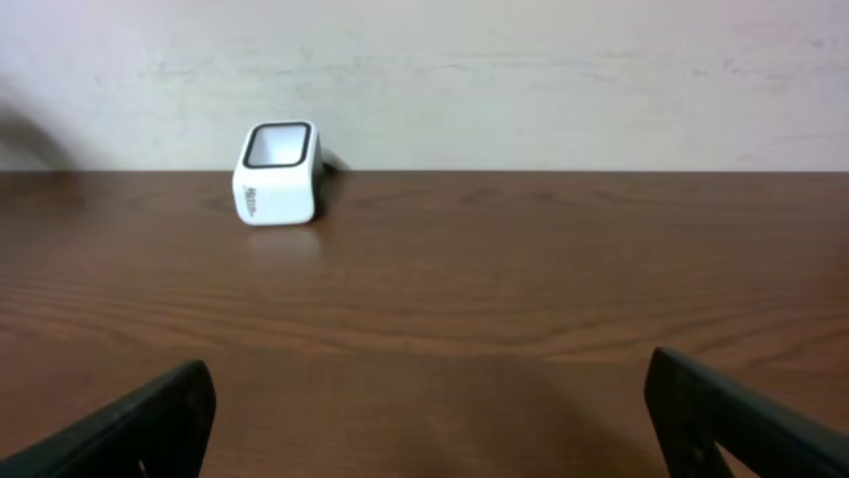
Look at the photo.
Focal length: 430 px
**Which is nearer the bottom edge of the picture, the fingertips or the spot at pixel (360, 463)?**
The spot at pixel (360, 463) is nearer the bottom of the picture than the fingertips.

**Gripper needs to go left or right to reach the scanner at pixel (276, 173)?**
Hmm, left.

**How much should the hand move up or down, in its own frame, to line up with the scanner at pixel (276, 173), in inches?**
You'd move 2.3in down.

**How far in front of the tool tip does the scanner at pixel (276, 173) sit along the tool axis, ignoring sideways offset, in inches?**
14.9in from the fingertips.

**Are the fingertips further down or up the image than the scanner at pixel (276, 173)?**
The fingertips are further down in the image.

